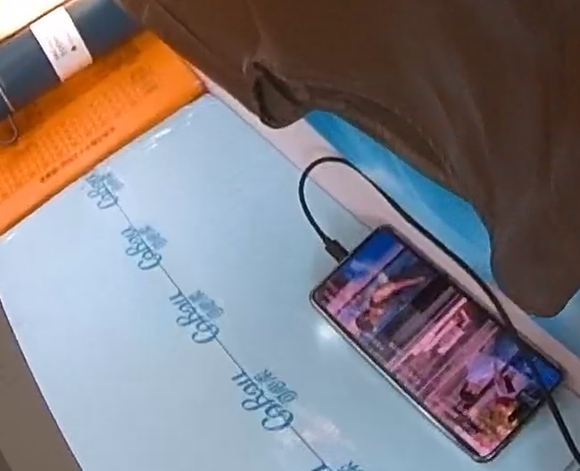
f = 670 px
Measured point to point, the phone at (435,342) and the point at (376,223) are 9.9 cm apart.
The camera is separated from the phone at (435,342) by 39.5 cm.
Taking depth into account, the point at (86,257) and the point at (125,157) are 11.1 cm apart.
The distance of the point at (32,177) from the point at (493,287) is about 44.4 cm.
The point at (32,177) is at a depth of 61.0 cm.
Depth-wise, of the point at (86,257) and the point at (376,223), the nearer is the point at (376,223).
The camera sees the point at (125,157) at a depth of 60.1 cm.
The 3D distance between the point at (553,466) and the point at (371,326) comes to 14.1 cm.
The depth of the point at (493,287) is 36.6 cm.
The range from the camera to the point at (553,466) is 34.8 cm.
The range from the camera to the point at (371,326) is 41.3 cm.
